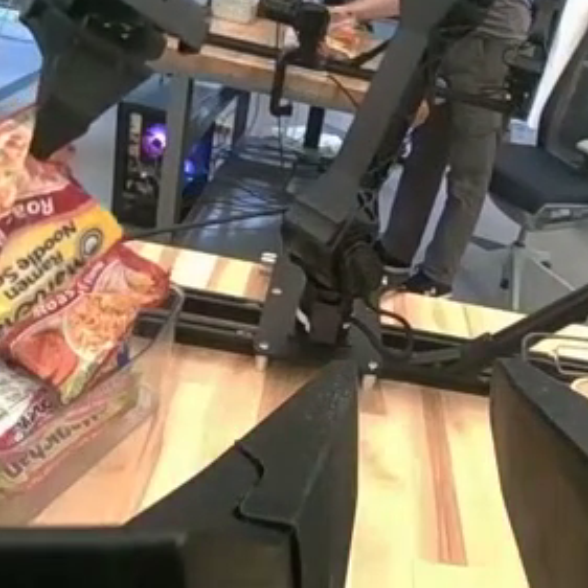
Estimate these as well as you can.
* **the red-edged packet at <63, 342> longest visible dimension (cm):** 12.1
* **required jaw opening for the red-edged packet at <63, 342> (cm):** 5.3
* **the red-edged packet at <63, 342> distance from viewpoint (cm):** 45.4
